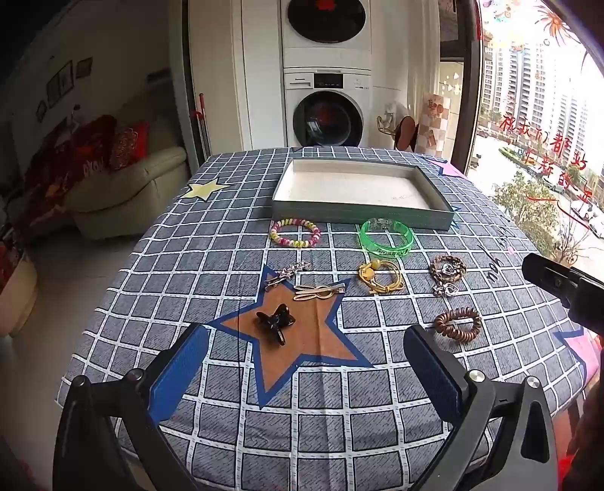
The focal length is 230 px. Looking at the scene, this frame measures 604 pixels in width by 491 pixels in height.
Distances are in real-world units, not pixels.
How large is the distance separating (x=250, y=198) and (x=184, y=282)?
0.719 ft

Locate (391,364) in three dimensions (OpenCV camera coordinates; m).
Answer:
(0.079, 0.097, 0.186)

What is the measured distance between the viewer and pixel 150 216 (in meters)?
1.061

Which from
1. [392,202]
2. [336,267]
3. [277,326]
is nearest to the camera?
[277,326]

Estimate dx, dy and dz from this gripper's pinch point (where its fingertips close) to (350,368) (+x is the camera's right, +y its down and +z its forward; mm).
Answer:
(40, 63, 56)

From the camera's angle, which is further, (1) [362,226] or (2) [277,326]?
(1) [362,226]

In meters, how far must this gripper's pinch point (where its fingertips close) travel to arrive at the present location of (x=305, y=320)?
0.099

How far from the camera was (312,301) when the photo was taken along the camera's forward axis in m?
0.244

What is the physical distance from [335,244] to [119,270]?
1.104ft

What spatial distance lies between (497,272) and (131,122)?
2.213 m

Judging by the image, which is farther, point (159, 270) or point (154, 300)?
point (159, 270)

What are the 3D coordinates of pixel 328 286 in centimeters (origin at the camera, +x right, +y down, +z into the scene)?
(2.7, 3.1, 25.6)

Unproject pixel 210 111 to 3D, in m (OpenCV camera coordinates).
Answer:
(-0.542, -0.839, 1.067)

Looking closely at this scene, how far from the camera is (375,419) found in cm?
15.0

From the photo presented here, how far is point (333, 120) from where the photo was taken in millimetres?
1313

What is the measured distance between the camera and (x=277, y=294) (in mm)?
252

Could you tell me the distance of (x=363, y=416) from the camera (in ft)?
0.503

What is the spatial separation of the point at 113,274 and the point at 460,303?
1.565 m

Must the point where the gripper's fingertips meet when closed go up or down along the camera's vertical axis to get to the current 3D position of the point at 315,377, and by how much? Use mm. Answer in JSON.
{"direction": "down", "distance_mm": 68}

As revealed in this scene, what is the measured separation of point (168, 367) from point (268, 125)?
1713 millimetres

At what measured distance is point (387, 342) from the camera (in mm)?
203

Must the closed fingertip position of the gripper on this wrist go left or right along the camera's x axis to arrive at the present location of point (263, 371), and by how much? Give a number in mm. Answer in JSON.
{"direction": "left", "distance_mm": 36}

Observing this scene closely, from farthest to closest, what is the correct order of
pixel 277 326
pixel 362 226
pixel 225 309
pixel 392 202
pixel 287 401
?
pixel 392 202 → pixel 362 226 → pixel 225 309 → pixel 277 326 → pixel 287 401

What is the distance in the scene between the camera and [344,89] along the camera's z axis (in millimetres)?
1248

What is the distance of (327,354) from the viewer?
0.198m

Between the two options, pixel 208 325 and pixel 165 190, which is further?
pixel 165 190

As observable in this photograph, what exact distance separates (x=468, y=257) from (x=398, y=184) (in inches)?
9.09
